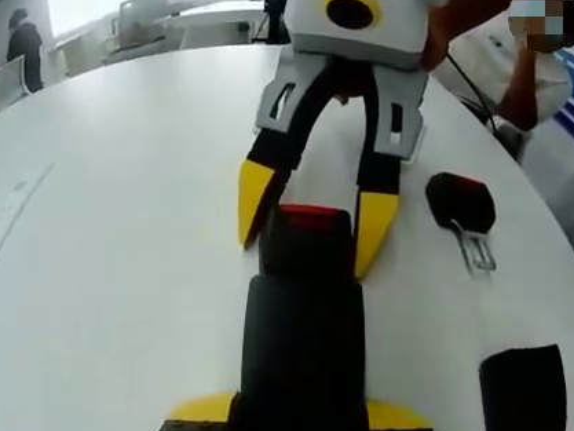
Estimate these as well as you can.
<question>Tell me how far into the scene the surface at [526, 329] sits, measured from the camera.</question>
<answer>14.6 cm</answer>
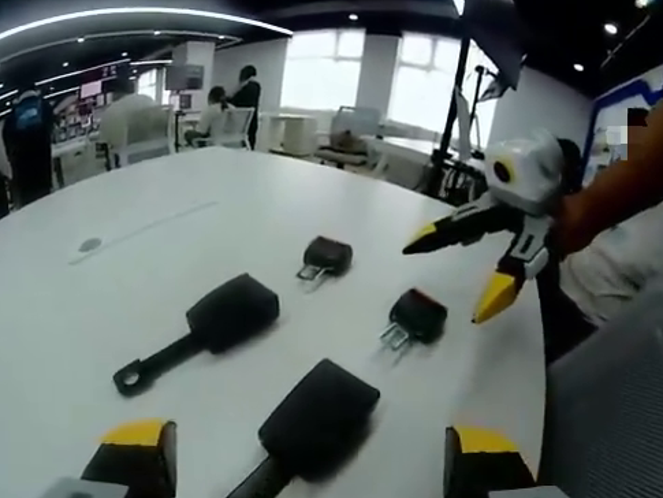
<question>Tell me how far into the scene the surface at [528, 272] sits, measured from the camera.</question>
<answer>21.7 cm</answer>
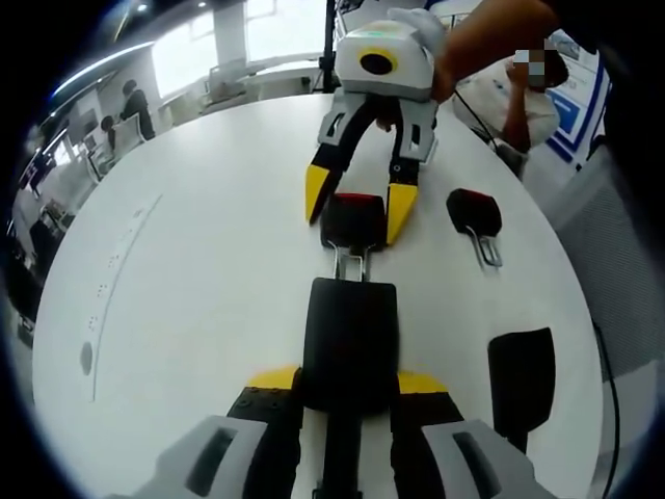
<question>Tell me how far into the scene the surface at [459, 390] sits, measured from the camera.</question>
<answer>11.9 cm</answer>
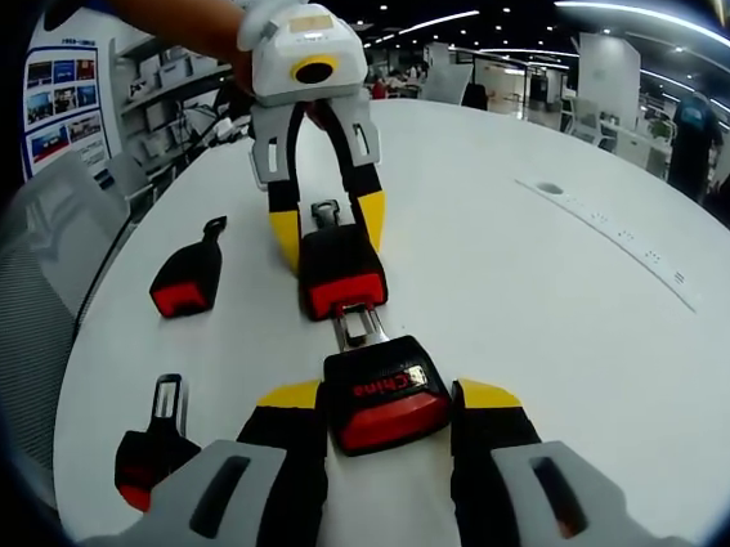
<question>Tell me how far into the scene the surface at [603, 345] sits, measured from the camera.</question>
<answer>12.3 cm</answer>
